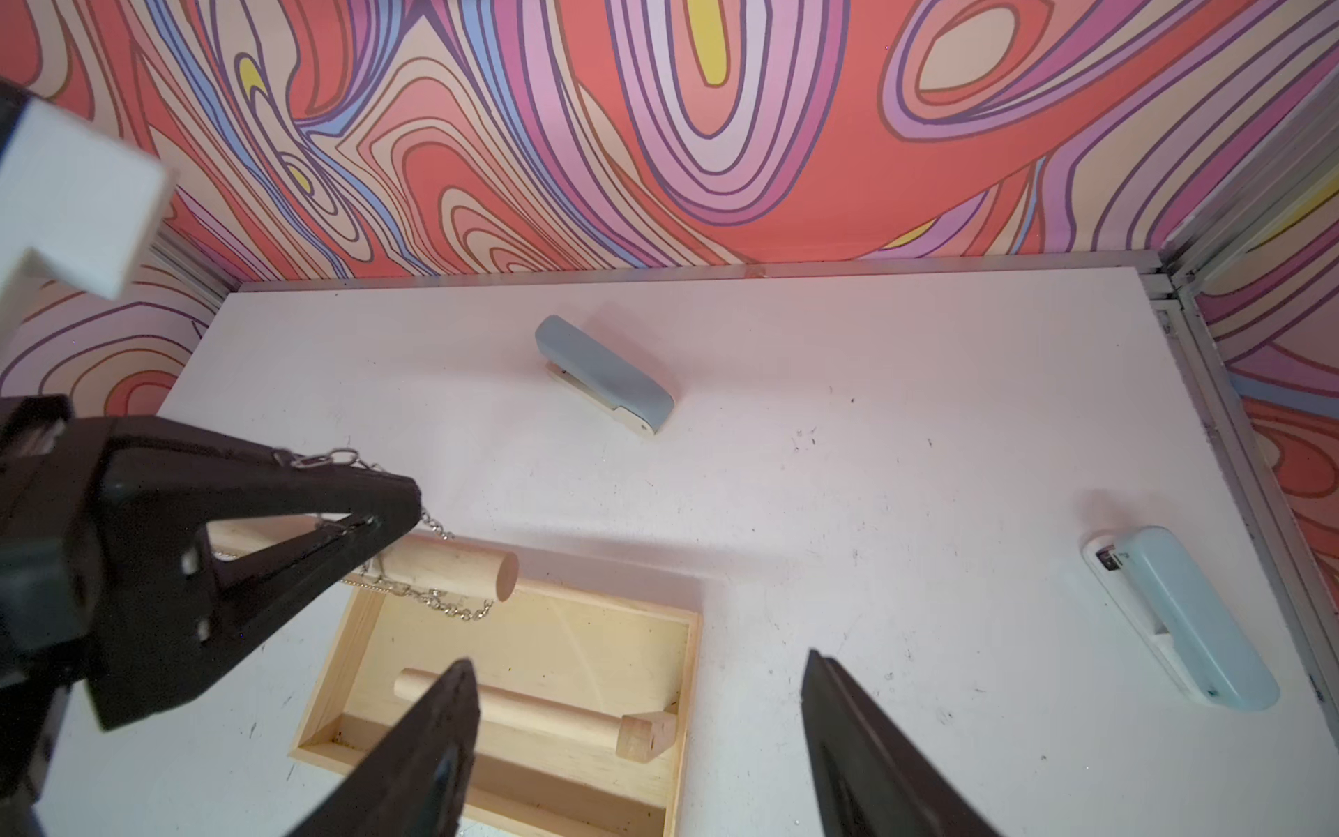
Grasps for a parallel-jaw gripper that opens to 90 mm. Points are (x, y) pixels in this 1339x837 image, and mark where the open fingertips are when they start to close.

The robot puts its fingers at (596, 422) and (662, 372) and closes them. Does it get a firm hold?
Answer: Yes

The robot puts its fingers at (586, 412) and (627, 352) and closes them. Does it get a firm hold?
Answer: Yes

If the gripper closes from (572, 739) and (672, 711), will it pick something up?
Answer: No

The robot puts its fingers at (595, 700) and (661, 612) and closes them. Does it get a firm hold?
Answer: No

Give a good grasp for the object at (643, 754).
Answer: [[575, 758], [588, 680]]

